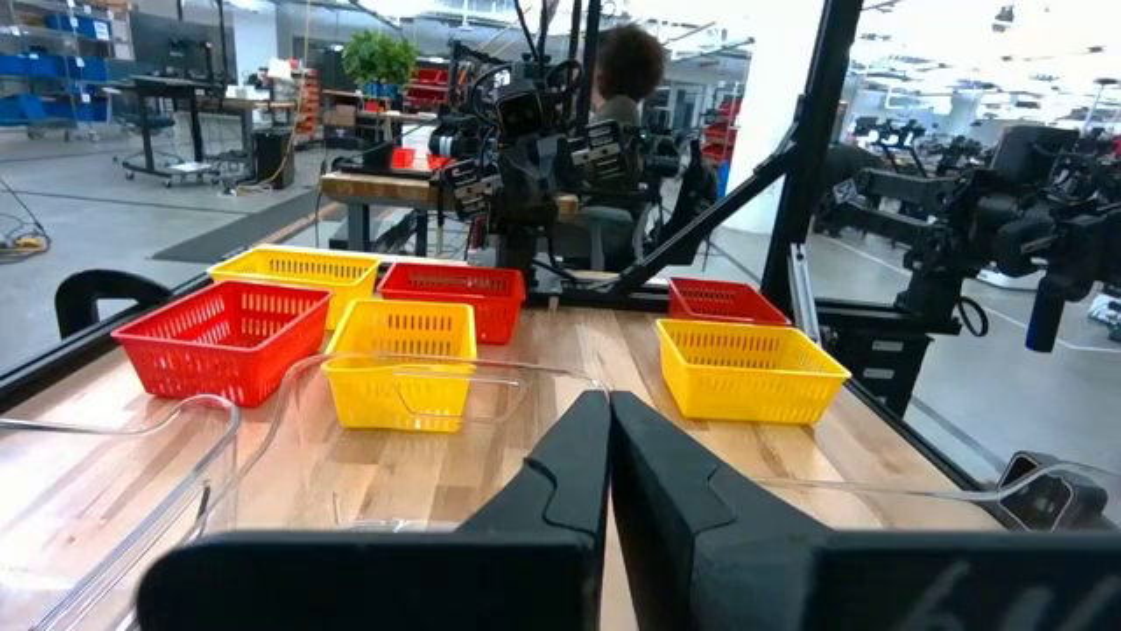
Seen from the camera, the green plant seen at (379, 55) lies at a depth of 174.5 cm.
The true width of the yellow basket seen at (741, 382) is 16.2 cm.
Checking the red basket seen at (223, 358) against the yellow basket seen at (741, 382), the one with less depth is the red basket.
